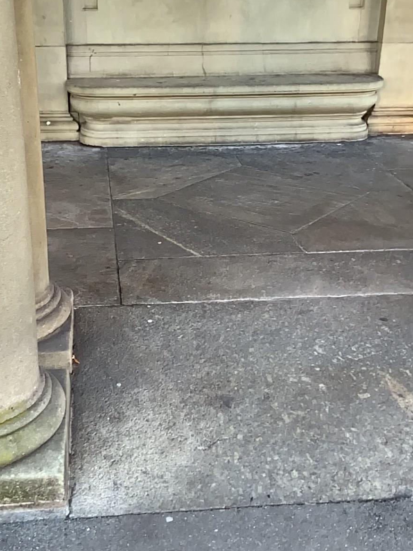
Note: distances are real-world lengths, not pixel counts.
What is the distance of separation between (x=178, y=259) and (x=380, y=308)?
104 centimetres

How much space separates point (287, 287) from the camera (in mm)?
3530

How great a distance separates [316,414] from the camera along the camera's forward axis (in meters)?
2.62

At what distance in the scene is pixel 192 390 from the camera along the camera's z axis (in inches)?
108

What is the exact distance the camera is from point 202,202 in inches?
182

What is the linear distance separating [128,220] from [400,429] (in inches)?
87.7

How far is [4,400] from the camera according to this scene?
84.2 inches

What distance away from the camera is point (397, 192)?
484 centimetres

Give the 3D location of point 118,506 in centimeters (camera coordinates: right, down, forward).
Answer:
(-26, 67, 217)

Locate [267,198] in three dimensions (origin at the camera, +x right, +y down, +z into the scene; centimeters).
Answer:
(38, -48, 470)

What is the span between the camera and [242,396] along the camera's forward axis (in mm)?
2705

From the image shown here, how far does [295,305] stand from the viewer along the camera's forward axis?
3.37m

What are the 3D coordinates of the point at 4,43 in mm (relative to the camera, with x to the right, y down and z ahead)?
(-502, -579, 1824)

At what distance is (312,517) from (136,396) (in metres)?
0.79

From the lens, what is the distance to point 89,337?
305cm
